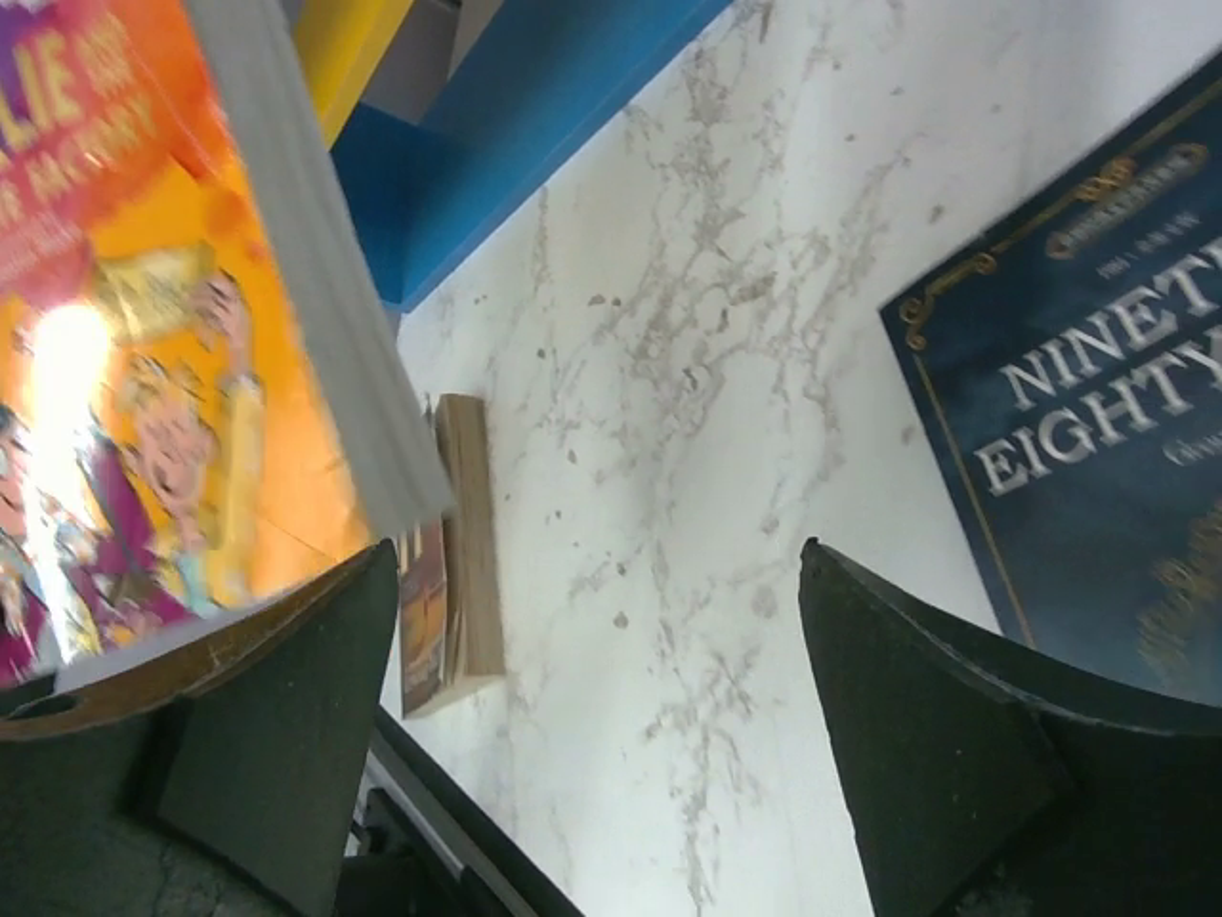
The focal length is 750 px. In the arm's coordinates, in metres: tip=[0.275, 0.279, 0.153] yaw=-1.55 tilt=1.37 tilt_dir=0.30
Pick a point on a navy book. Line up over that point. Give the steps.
Navy book: pixel (1058, 348)
Spot straight below the gripper: (973, 620)
Error right in the image ~ 0.048 m
Error up in the image ~ 0.065 m
Image right, in the arm's axes = (cos(yaw), sin(yaw)) = (cos(-1.55), sin(-1.55)) = (0.021, -1.000)
Image up, in the arm's axes = (-sin(yaw), cos(yaw)) = (1.000, 0.021)
Move = error right * image right + error up * image up = 0.048 * (0.021, -1.000) + 0.065 * (1.000, 0.021) = (0.066, -0.047) m
New position = tip + move = (0.275, 0.279) + (0.066, -0.047) = (0.341, 0.232) m
Distance to move = sqrt(0.066**2 + (-0.047)**2) = 0.081 m
Already lined up (within 0.02 m)? 0.081 >= 0.02, so no
